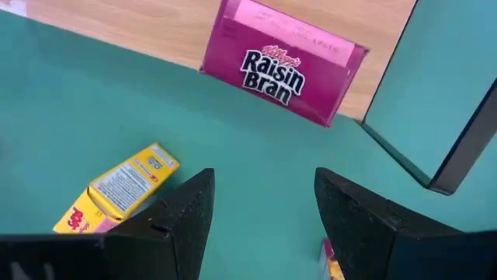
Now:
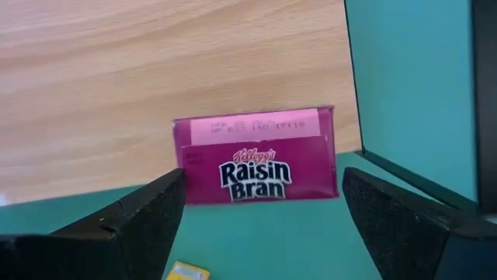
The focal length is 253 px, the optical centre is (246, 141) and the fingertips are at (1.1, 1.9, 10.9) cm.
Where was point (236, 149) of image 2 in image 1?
[269, 43]
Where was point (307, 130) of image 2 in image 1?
[337, 57]
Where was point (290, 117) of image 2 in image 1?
[329, 39]
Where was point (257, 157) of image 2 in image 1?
[283, 58]
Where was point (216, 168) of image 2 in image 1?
[243, 50]
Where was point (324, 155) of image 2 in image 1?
[338, 86]
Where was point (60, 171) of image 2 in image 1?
[88, 9]
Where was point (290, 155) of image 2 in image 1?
[311, 71]
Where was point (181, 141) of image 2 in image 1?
[225, 11]
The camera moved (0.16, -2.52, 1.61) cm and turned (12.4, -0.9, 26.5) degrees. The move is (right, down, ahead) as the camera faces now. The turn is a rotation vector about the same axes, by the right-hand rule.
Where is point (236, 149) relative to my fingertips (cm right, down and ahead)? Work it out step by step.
Match in image 1: (269, 43)
Lens distortion: small
With the camera's turn undone = (269, 43) rotated by (-12.4, 0.9, -26.5) degrees = (240, 99)
Parallax in y = 99 - 149 = -50 px
Pixels from centre = 99 - 141 = -42 px
Depth = (focal length * move down - pixels from centre * move ahead) / parallax = (253 * (-2.52) - (-42) * 1.61) / (-50) = (-637.56 - (-67.62)) / (-50) = -569.94 / (-50) = 11.4 cm
Right of the camera = (x - centre x) * depth / focal length = (236 - 246) * 11.4 / 253 = -0.5 cm
Down from the camera = (y - centre y) * depth / focal length = (149 - 141) * 11.4 / 253 = 0.4 cm
Offset = (right, down, depth) - fingertips = (-0.5, 0.4, 11.4) - (1.1, 1.9, 10.9) = (-1.6, -1.5, 0.5) cm
Is that point where the fingertips would close? maybe
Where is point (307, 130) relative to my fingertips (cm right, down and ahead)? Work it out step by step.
Match in image 1: (337, 57)
Lens distortion: small
With the camera's turn undone = (337, 57) rotated by (-12.4, 0.9, -26.5) degrees = (303, 82)
Parallax in y = 82 - 130 = -48 px
Pixels from centre = 82 - 141 = -59 px
Depth = (focal length * move down - pixels from centre * move ahead) / parallax = (253 * (-2.52) - (-59) * 1.61) / (-48) = (-637.56 - (-94.99)) / (-48) = -542.57 / (-48) = 11.3 cm
Right of the camera = (x - centre x) * depth / focal length = (307 - 246) * 11.3 / 253 = 2.7 cm
Down from the camera = (y - centre y) * depth / focal length = (130 - 141) * 11.3 / 253 = -0.5 cm
Offset = (right, down, depth) - fingertips = (2.7, -0.5, 11.3) - (1.1, 1.9, 10.9) = (1.6, -2.4, 0.4) cm
Is that point where the fingertips would close? no
